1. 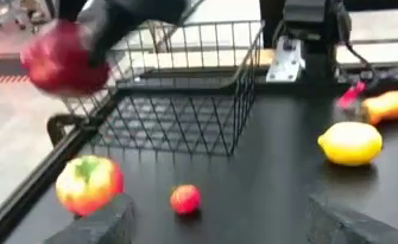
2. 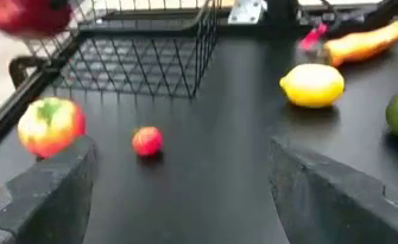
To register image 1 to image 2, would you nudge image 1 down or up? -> up
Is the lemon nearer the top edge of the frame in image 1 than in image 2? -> no
